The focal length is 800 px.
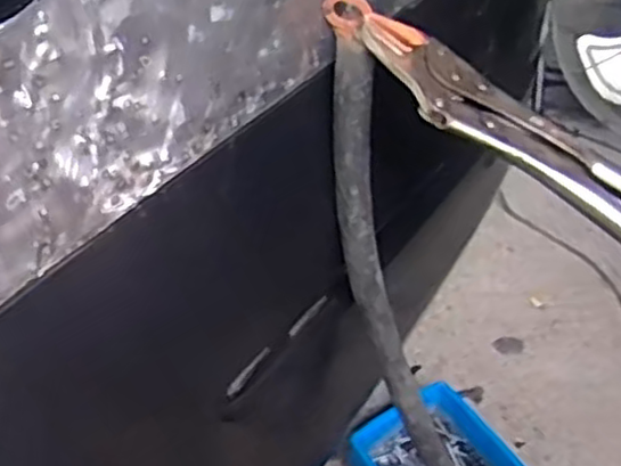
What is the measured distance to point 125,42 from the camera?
33.7cm

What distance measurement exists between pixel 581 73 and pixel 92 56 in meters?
1.471

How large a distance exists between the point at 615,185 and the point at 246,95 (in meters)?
0.214

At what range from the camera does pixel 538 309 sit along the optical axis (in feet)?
4.486

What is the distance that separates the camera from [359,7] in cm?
43.4

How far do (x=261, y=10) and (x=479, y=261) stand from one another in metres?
1.112

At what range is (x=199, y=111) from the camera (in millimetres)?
383

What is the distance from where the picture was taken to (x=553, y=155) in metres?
0.435

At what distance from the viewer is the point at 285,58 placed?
0.423 metres

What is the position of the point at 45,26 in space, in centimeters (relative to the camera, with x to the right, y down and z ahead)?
(-10.1, -7.9, 30.3)

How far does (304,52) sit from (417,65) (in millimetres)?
62

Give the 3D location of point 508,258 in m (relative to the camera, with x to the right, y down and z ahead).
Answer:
(0.362, 0.045, 1.451)

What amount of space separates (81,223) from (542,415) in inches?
39.47

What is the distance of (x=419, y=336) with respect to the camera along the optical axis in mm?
1306

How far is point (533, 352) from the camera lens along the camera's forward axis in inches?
50.85

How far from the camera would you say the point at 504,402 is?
1.210m

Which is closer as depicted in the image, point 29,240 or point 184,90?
point 29,240

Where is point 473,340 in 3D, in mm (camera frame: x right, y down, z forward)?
(266, 175, 1302)

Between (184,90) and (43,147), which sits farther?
(184,90)

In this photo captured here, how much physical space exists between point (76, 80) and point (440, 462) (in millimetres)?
447
